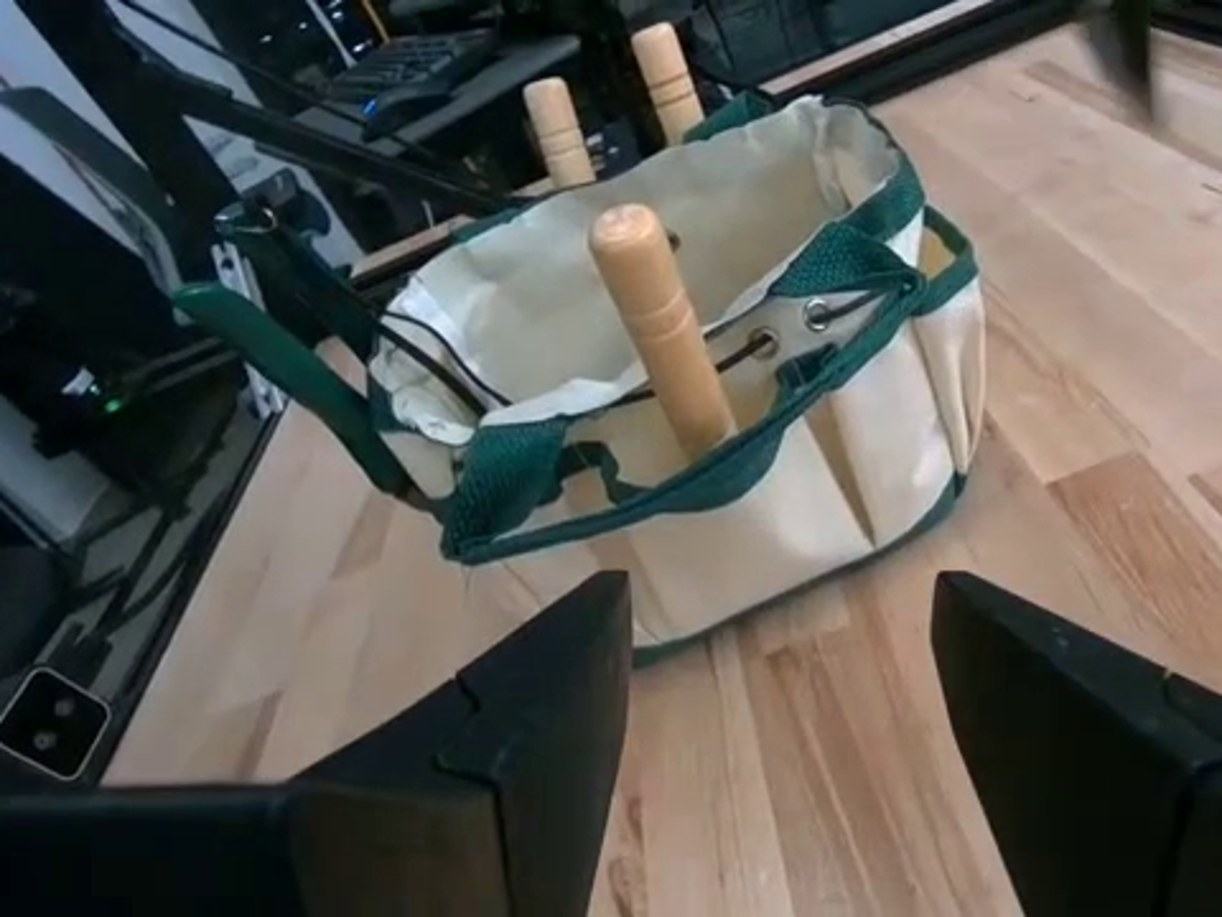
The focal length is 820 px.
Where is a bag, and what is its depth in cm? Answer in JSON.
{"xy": [507, 429], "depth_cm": 23.2}
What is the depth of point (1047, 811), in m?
0.08
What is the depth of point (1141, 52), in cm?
58.5
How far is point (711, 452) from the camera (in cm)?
21.6
